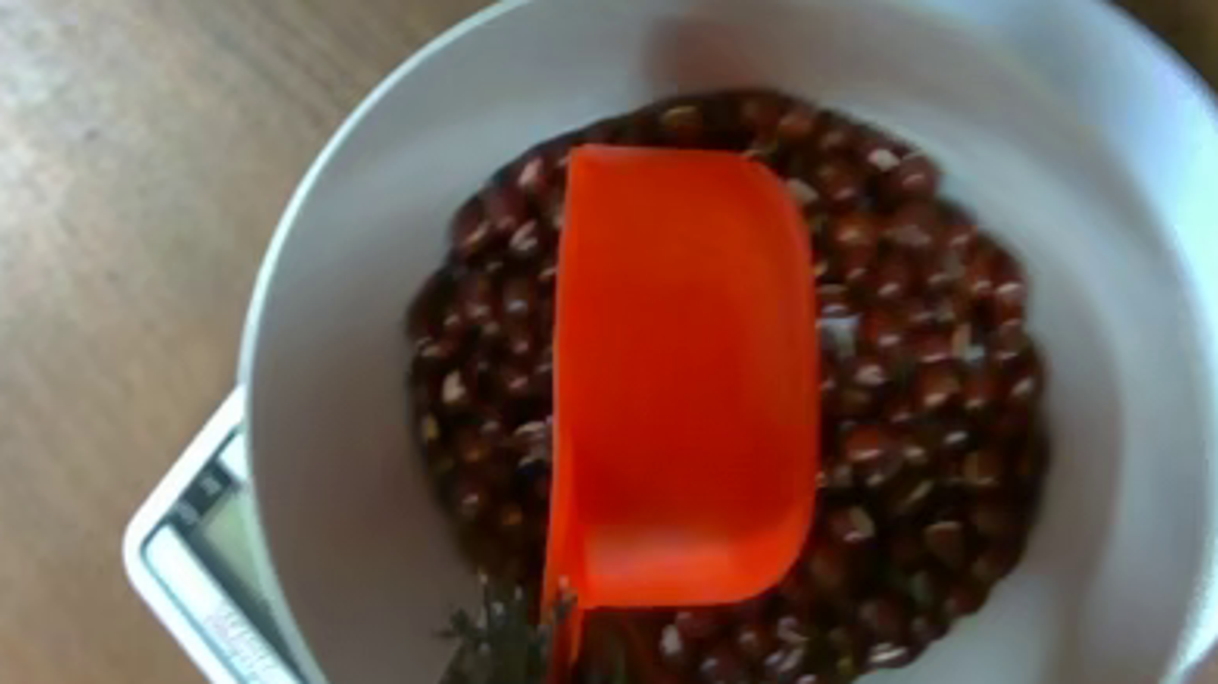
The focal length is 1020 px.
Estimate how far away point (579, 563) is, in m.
0.10
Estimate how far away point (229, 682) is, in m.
0.23
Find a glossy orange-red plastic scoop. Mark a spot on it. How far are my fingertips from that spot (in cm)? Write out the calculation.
Where the fingertips would meet: at (567, 658), depth: about 9.5 cm
Glossy orange-red plastic scoop: at (685, 445), depth: about 10.5 cm
Ahead = object depth - fingertip depth = 10.5 - 9.5 = 1.0 cm
Right of the fingertips: about 1.2 cm
Down from the fingertips: about -1.8 cm
Total distance = sqrt(ahead^2 + right^2 + down^2) = sqrt(1.0^2 + 1.2^2 + (-1.8)^2) = 2.4 cm
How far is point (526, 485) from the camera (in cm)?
16.2
